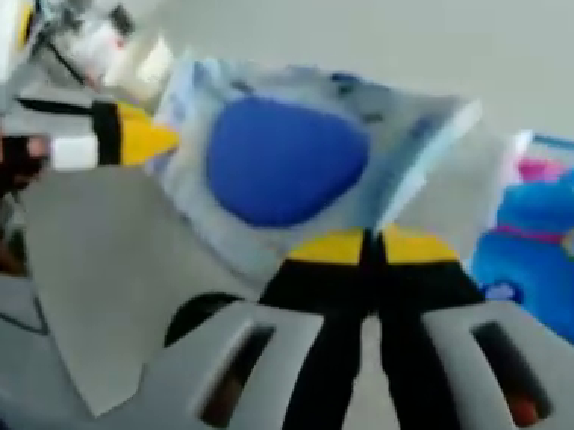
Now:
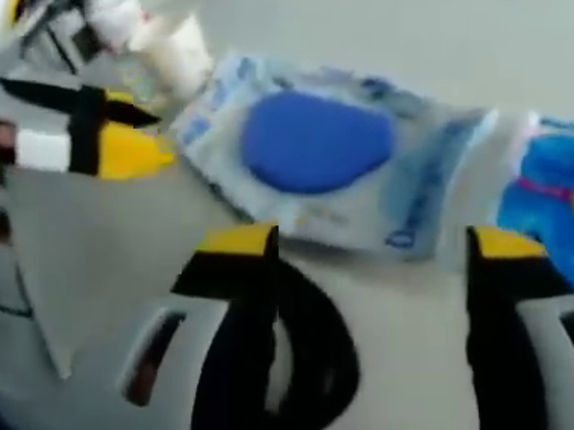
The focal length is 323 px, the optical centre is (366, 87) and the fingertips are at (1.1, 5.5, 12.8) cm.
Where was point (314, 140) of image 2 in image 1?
[278, 161]
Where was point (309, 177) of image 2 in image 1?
[276, 205]
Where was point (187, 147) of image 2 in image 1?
[158, 174]
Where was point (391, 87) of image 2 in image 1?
[360, 80]
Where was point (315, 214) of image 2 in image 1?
[282, 250]
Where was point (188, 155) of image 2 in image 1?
[160, 183]
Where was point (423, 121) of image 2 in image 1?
[391, 123]
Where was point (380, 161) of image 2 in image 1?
[348, 180]
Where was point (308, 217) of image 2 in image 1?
[275, 254]
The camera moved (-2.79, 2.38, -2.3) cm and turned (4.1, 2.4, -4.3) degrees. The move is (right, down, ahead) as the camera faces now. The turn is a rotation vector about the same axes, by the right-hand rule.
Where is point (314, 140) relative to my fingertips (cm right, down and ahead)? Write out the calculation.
Same point in image 1: (278, 161)
Lens distortion: small
Without the rotation = (278, 161) rotated by (-4.1, -2.4, 4.3) degrees = (255, 179)
Parallax in x = 255 - 314 = -59 px
Pixels from centre = 255 - 366 = -111 px
Depth = (focal length × move right - pixels from centre × move ahead) / parallax = (323 × (-2.79) - (-111) × (-2.3)) / (-59) = (-901.17 - 255.3) / (-59) = -1156.47 / (-59) = 19.6 cm
Right of the camera = (x - centre x) × depth / focal length = (314 - 366) × 19.6 / 323 = -3.2 cm
Down from the camera = (y - centre y) × depth / focal length = (140 - 87) × 19.6 / 323 = 3.2 cm
Offset = (right, down, depth) - fingertips = (-3.2, 3.2, 19.6) - (1.1, 5.5, 12.8) = (-4.3, -2.3, 6.8) cm
Is that point where the fingertips would close? no
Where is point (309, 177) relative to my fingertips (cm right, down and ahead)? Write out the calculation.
Same point in image 1: (276, 205)
Lens distortion: too large to triangulate
Depth by eye ≈ 17.2 cm
Right of the camera ≈ -3.1 cm
Down from the camera ≈ 5.0 cm
Offset = (right, down, depth) - fingertips = (-3.1, 5.0, 17.2) - (1.1, 5.5, 12.8) = (-4.2, -0.5, 4.4) cm
Is that point where the fingertips would close? no
